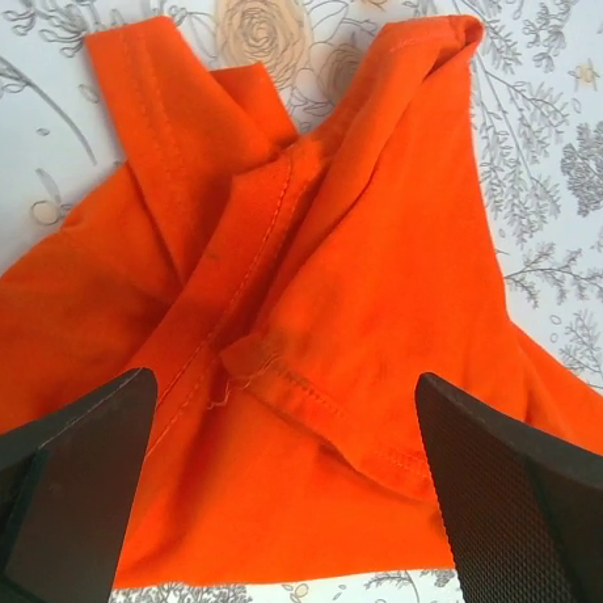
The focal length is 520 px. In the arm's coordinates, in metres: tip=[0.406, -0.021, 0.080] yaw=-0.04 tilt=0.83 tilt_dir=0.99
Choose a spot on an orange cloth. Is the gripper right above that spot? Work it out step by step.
Orange cloth: pixel (286, 274)
Spot straight below the gripper: (237, 355)
Offset right in the picture ~ 0.020 m
Offset up in the picture ~ 0.027 m
Picture right, in the arm's axes = (cos(yaw), sin(yaw)) = (cos(-0.04), sin(-0.04)) = (0.999, -0.040)
Picture up, in the arm's axes = (-sin(yaw), cos(yaw)) = (0.040, 0.999)
Move = offset right * picture right + offset up * picture up = 0.020 * (0.999, -0.040) + 0.027 * (0.040, 0.999) = (0.021, 0.026) m
New position = tip + move = (0.406, -0.021) + (0.021, 0.026) = (0.427, 0.005) m
Distance to move = sqrt(0.021**2 + 0.026**2) = 0.033 m
Lined up (within 0.02 m)? 0.033 >= 0.02, so no
